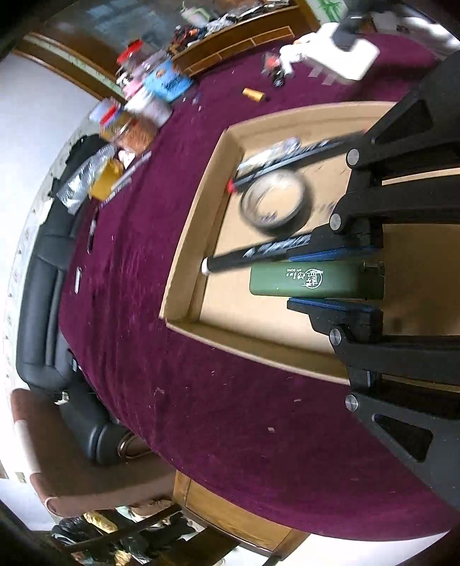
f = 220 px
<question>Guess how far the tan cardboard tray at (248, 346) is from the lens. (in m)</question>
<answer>0.130 m</answer>
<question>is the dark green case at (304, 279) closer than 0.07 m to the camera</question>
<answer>no</answer>
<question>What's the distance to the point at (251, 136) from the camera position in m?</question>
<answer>0.191 m</answer>
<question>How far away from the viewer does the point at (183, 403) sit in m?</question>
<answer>0.165 m</answer>
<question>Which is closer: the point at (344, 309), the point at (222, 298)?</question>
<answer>the point at (344, 309)</answer>
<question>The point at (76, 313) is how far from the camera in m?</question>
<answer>0.342 m</answer>
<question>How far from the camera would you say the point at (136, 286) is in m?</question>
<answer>0.248 m</answer>
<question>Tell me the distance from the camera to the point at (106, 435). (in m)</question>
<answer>0.689 m</answer>
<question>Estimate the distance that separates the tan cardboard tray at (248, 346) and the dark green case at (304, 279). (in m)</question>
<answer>0.053 m</answer>
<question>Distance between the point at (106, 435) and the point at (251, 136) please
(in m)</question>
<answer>1.203 m</answer>
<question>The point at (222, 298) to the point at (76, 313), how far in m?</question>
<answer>0.356 m</answer>
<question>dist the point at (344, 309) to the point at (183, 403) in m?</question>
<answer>0.158 m</answer>
